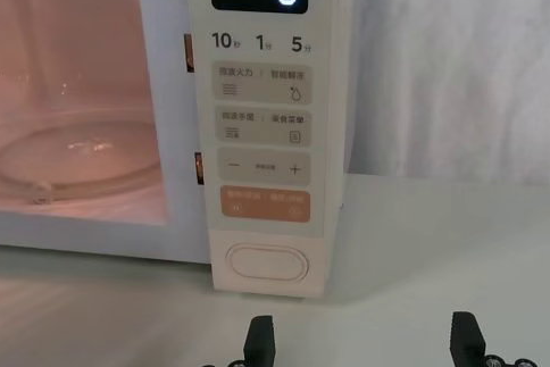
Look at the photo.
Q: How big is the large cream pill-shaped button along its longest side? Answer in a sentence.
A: Measured along its longest side, the large cream pill-shaped button is about 58mm.
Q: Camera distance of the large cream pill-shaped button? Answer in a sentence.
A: From the viewpoint of this photo, the large cream pill-shaped button is 308mm away.
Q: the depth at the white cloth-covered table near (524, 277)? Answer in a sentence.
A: In camera coordinates, the white cloth-covered table has a depth of 378mm.
